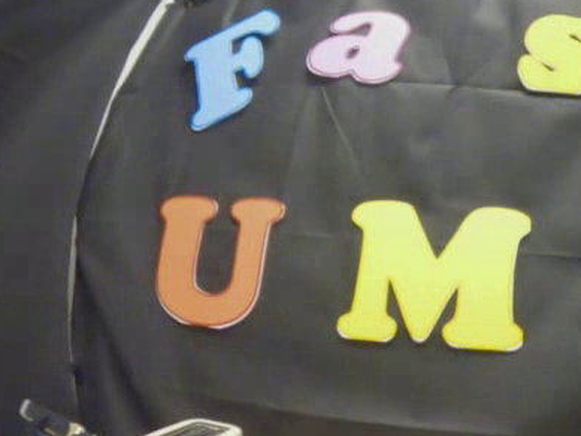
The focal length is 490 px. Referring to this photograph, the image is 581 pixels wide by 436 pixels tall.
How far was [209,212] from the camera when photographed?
1.08 m

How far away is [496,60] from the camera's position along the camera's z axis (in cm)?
98.3

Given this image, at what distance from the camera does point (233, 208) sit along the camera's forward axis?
3.489ft

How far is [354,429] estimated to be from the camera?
33.66 inches

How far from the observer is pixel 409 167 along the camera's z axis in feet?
3.18

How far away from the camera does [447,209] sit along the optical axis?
3.009ft

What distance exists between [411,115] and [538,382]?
68.1 cm

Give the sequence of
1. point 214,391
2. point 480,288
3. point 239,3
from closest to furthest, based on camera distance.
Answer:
1. point 480,288
2. point 214,391
3. point 239,3

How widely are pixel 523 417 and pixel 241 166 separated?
841 millimetres

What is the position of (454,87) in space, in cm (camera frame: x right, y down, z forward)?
(33.4, -33.6, 100.3)

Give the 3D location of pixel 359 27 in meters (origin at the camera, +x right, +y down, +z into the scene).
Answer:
(0.109, -0.535, 1.133)

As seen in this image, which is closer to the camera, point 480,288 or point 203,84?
point 480,288

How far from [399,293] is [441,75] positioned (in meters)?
0.56

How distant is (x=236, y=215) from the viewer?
1.05m

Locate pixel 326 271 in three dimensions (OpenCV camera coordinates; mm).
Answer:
(73, 118, 959)

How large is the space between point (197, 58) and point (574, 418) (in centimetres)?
134.3

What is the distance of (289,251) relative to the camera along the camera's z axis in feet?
3.26

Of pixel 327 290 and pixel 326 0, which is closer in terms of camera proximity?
pixel 327 290

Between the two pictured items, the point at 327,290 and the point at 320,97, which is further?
the point at 320,97

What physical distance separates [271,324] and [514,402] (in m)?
0.51

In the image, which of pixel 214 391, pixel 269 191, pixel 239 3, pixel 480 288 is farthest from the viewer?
pixel 239 3

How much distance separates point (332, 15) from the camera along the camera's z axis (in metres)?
1.18

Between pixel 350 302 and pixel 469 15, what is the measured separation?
2.655 ft
